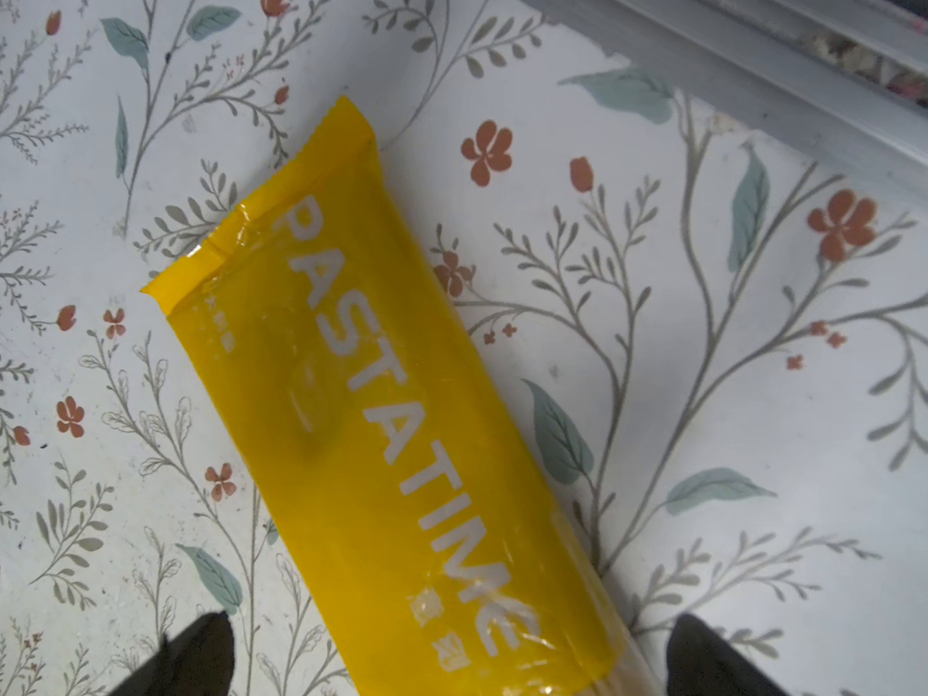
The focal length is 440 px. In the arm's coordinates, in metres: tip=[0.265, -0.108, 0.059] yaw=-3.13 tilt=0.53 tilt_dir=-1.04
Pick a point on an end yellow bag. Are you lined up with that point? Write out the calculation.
End yellow bag: at (470, 617)
Where the gripper would land: (468, 590)
Error right in the picture ≈ 0.001 m
Error up in the picture ≈ -0.007 m
Picture right, in the arm's axes = (cos(yaw), sin(yaw)) = (cos(-3.13), sin(-3.13)) = (-1.000, -0.012)
Picture up, in the arm's axes = (-sin(yaw), cos(yaw)) = (0.012, -1.000)
Move = error right × picture right + error up × picture up = 0.001 × (-1.000, -0.012) + (-0.007) × (0.012, -1.000) = (-0.001, 0.007) m
Target = tip + move = (0.265, -0.108) + (-0.001, 0.007) = (0.264, -0.101) m
Distance to move = √((-0.001)² + 0.007²) = 0.007 m
Lined up (within 0.02 m)? 0.007 < 0.02, so yes
